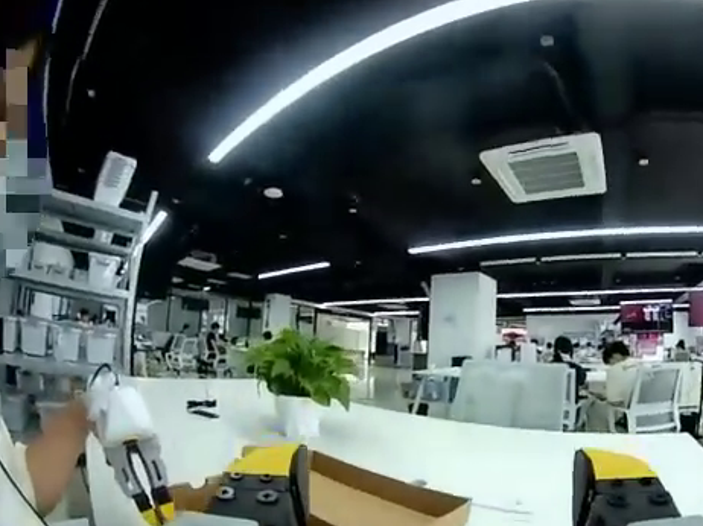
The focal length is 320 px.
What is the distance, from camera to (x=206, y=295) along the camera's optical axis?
5.531m

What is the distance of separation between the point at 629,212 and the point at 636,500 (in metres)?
3.933

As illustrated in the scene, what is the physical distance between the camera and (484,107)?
2031mm

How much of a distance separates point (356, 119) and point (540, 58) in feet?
4.755

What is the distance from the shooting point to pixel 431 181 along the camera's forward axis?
3070 millimetres

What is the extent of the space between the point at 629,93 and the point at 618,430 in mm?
2548

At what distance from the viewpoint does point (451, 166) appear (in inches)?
109.26

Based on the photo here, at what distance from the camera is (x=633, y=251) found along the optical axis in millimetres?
3342

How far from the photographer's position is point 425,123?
7.691 feet

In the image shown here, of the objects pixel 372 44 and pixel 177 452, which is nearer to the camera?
pixel 177 452

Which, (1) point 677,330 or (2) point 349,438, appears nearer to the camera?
(2) point 349,438

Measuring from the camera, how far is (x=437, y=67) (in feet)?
5.922

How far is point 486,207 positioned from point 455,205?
33.9cm

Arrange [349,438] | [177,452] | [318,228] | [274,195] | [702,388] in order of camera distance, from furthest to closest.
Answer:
[318,228]
[274,195]
[702,388]
[349,438]
[177,452]

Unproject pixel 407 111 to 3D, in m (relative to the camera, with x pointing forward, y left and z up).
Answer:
(2.255, -0.360, 1.173)

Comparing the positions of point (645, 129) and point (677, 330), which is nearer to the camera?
point (645, 129)

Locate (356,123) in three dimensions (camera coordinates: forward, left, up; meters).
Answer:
(2.473, 0.009, 1.142)

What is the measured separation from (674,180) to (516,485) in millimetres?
3308

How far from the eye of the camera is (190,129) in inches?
101.09

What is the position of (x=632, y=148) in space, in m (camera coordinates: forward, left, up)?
(1.793, -2.213, 1.097)

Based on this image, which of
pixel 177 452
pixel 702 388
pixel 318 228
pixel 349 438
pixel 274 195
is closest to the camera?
pixel 177 452

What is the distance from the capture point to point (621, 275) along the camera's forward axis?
379.5cm

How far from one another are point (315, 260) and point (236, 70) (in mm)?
3363
